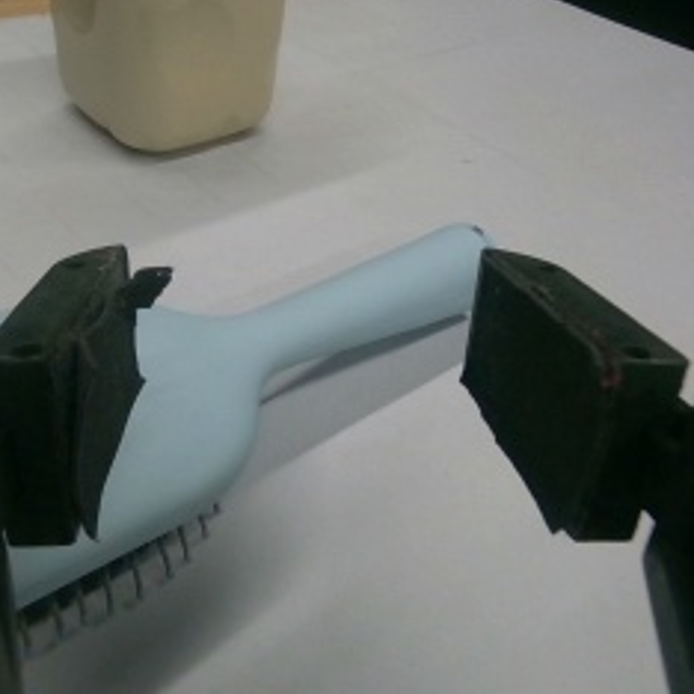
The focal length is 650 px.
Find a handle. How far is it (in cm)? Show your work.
Pixel: (407, 289)
Opposite edges: (358, 269), (385, 337)
Apparent size = sqrt((385 - 358)**2 + (337 - 269)**2) = 73 px
Actual size ~ 2.2 cm
Distance = focal length * actual size / apparent size = 650 * 2.2 / 73 = 19.6 cm
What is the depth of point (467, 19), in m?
0.478
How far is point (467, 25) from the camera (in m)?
0.466
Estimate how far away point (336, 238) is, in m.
0.257
